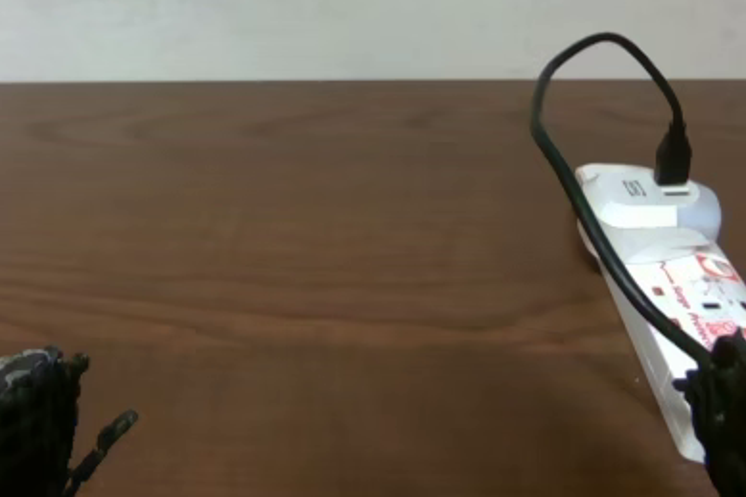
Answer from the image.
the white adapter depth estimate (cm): 33
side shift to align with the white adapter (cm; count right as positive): 15
